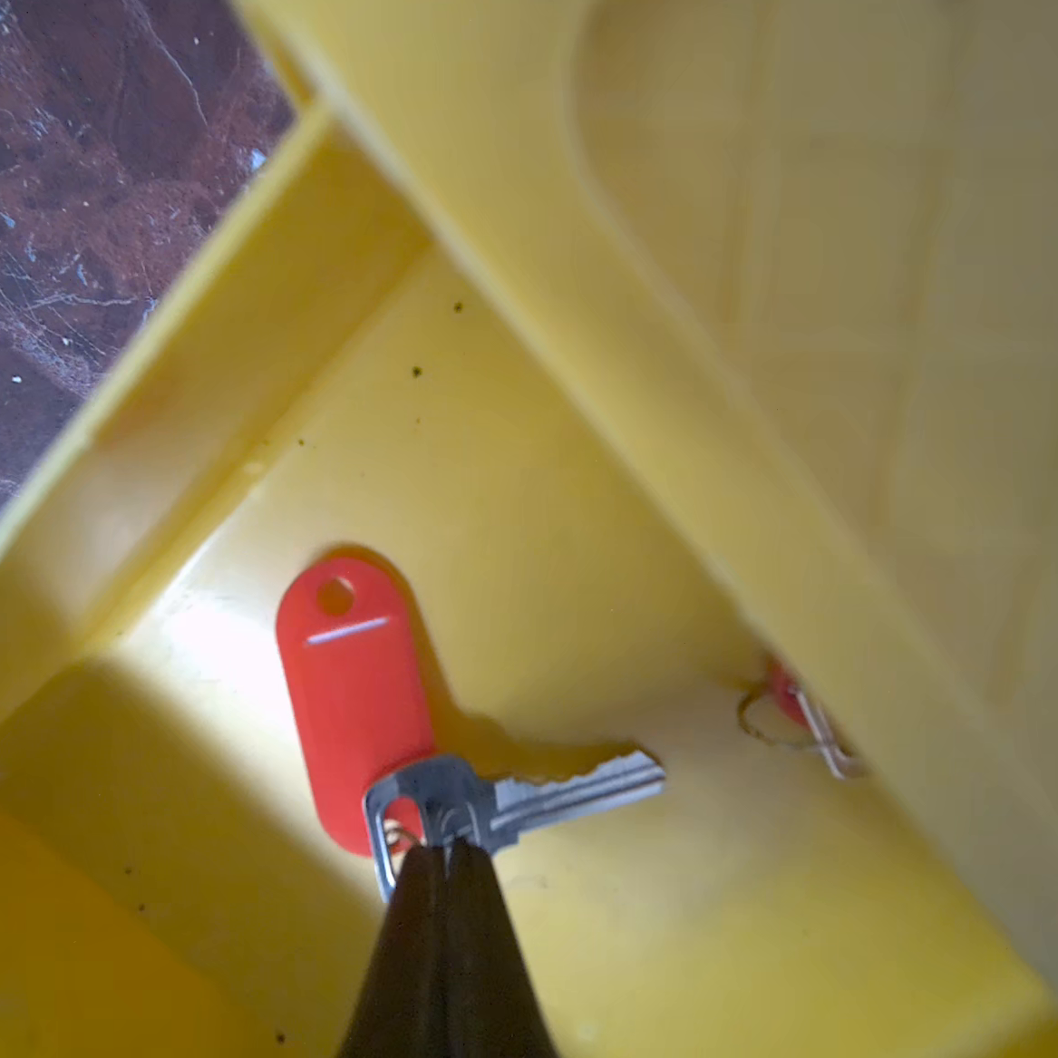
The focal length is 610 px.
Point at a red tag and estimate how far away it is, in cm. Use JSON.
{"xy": [344, 629], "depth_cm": 10.7}
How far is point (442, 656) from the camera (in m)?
0.109
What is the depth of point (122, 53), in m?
0.227
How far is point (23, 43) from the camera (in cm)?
22.7
